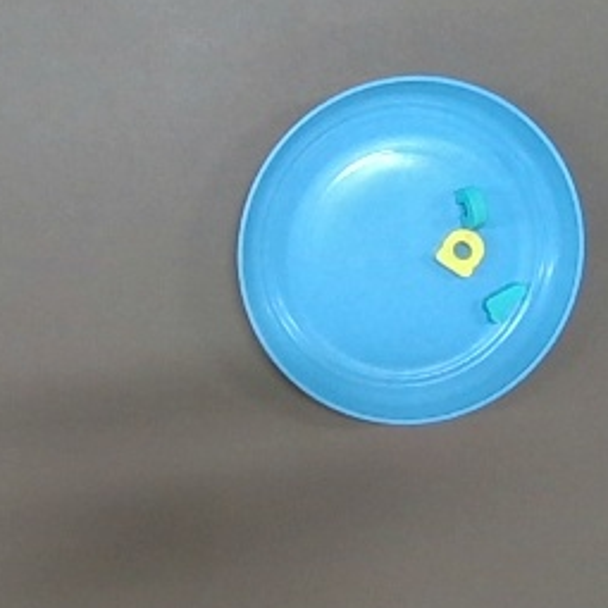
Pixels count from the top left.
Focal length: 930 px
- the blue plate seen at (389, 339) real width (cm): 20
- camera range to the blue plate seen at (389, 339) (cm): 55
